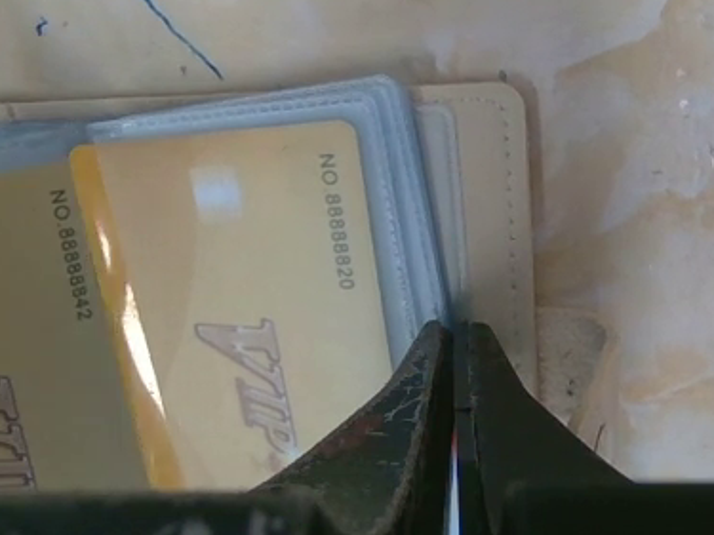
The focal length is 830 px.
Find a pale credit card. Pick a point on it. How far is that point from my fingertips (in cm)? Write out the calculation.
Where the fingertips would meet: at (460, 338), depth ≈ 14.9 cm
Pale credit card: at (227, 210), depth ≈ 15.0 cm
Ahead = object depth - fingertip depth = 15.0 - 14.9 = 0.1 cm
Right of the fingertips ≈ -4.2 cm
Down from the fingertips ≈ -2.3 cm
Straight-line distance = √(ahead² + right² + down²) = √(0.1² + (-4.2)² + (-2.3)²) = 4.8 cm
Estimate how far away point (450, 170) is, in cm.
14.6
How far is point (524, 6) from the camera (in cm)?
13.9
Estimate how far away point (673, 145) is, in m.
0.140
